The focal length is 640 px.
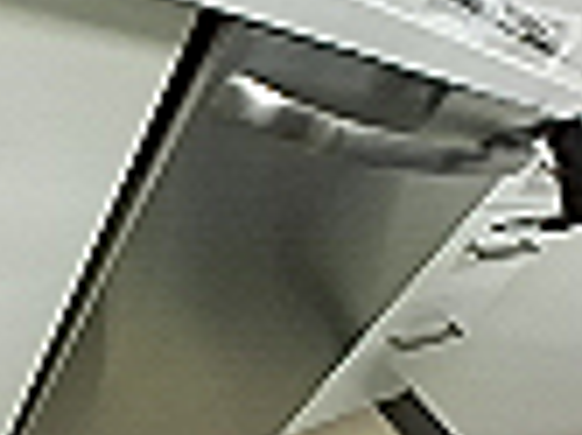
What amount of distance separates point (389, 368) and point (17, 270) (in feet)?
3.244

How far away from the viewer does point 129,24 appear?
403 millimetres

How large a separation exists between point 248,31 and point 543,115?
1.822 ft

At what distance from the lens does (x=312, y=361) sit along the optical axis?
3.360ft

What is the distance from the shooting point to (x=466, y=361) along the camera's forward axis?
1491 mm

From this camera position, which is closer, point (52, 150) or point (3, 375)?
point (52, 150)

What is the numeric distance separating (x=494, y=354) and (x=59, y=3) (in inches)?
51.40

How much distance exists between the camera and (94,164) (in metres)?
0.459

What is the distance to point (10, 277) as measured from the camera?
1.589ft

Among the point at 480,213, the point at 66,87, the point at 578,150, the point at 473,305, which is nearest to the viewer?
the point at 66,87

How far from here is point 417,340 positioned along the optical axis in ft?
4.138

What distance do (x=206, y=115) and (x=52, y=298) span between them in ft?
0.694

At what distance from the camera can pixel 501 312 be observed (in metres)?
1.444

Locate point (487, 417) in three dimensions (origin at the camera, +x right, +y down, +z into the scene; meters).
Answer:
(0.435, 0.450, 1.465)

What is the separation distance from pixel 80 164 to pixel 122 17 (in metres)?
0.113

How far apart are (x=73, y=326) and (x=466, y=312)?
990mm

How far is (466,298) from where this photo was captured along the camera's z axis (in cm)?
131.3

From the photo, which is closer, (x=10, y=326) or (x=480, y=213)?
(x=10, y=326)

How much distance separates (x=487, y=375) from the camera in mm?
1463

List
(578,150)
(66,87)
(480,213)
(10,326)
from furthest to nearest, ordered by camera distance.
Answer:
1. (480,213)
2. (578,150)
3. (10,326)
4. (66,87)

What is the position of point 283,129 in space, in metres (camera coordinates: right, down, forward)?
(-0.007, -0.068, 0.507)

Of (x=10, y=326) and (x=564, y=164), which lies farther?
(x=564, y=164)

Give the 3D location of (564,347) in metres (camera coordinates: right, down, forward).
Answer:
(0.553, 0.268, 1.368)
